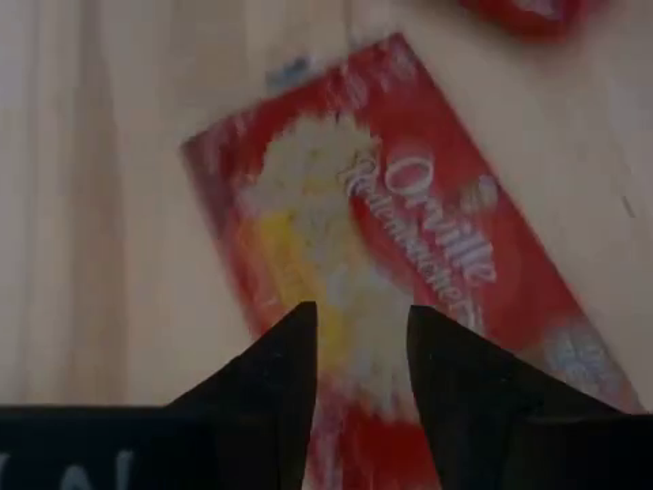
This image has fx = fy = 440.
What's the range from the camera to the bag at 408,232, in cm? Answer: 16.3 centimeters
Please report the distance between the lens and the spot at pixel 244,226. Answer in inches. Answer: 6.9 inches
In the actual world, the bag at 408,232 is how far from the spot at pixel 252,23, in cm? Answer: 11.9 centimeters
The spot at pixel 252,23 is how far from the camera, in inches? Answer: 7.8 inches
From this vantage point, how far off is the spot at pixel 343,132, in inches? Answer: 7.0 inches
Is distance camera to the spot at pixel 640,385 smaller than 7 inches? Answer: yes
